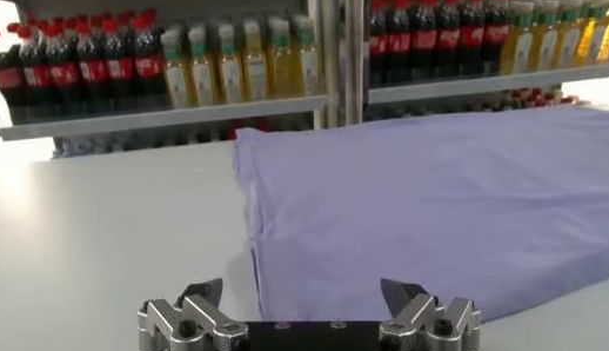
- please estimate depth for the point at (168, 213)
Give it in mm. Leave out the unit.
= 380
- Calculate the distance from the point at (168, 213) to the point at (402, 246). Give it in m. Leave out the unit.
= 0.225
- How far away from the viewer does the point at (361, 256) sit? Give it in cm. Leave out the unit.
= 31.0
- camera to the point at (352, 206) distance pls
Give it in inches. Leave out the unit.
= 14.9
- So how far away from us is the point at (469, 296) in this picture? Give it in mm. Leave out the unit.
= 264
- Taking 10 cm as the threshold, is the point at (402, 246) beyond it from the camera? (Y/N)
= Y
